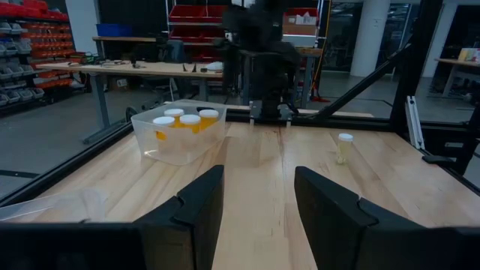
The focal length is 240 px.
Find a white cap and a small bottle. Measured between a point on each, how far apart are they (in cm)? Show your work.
White cap: at (190, 119), depth ≈ 52.8 cm
Small bottle: at (346, 138), depth ≈ 48.8 cm
Offset in the image plane ≈ 32.3 cm
Depth offset = 52.8 - 48.8 = 4.0 cm
Distance = sqrt(offset in the image plane^2 + depth offset^2) = sqrt(32.3^2 + 4.0^2) = 32.5 cm
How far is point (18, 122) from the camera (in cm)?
332.3
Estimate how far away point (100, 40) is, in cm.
433.1
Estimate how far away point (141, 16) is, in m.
4.524
